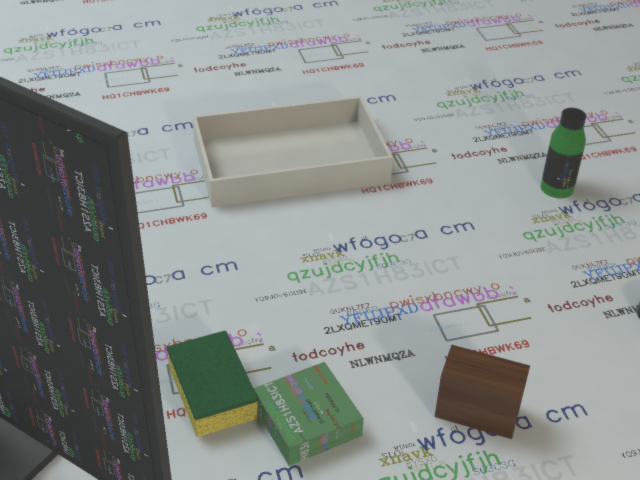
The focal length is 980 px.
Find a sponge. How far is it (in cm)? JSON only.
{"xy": [212, 383], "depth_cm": 96.1}
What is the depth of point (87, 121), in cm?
53.0
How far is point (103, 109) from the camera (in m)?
1.38
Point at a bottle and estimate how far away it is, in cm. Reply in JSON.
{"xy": [564, 154], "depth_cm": 120.5}
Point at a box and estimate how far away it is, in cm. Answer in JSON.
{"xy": [308, 413], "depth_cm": 94.1}
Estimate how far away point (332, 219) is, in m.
1.21
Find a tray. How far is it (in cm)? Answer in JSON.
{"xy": [289, 148], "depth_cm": 131.2}
